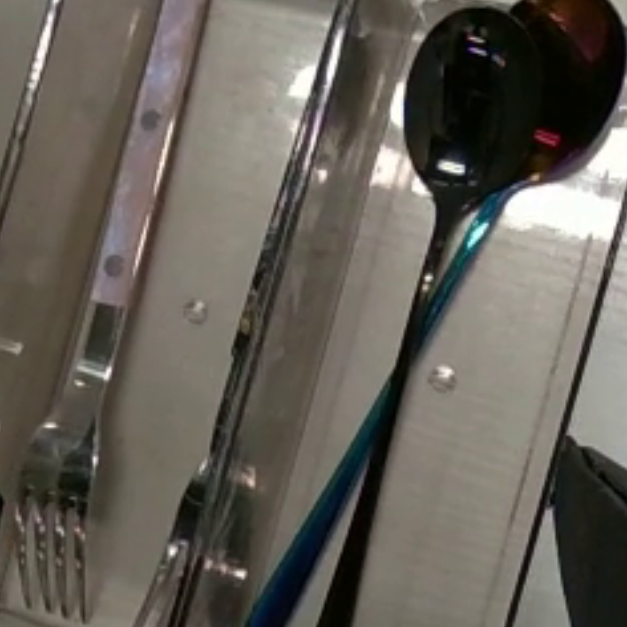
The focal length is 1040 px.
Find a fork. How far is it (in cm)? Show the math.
Position in the image: (59, 466)
Opposite edges: (42, 607), (152, 35)
Span in the image = √((152 - 42)² + (607 - 35)²) = 582 px
Real span ≈ 18.4 cm
Depth = focal length × real span / span in the image = 1040 × 18.4 / 582 = 32.9 cm
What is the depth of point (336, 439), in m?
0.310
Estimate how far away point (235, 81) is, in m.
0.324
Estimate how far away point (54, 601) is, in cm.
32.8
